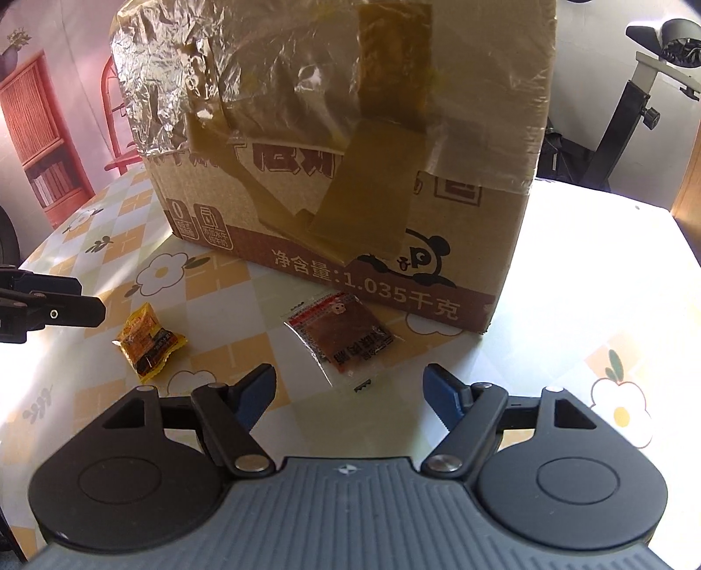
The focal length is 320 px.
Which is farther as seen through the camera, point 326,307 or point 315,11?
point 326,307

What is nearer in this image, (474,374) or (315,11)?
(315,11)

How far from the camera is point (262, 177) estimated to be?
0.576 feet

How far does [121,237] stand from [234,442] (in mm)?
360

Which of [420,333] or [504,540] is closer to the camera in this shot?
[504,540]

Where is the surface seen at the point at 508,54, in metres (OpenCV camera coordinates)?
(0.054, -0.079, 0.079)

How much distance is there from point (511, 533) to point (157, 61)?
0.834 ft

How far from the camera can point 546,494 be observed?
4.2 cm

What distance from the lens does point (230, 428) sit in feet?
0.227

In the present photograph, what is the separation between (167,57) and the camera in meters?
0.136

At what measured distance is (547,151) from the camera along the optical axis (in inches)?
27.09

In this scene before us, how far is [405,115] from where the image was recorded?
0.113 m

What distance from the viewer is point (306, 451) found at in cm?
14.6

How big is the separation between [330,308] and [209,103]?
0.476ft

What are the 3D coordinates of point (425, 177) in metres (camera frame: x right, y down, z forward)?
(0.033, -0.047, 0.130)

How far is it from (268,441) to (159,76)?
22.6cm

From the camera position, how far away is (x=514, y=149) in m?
0.103
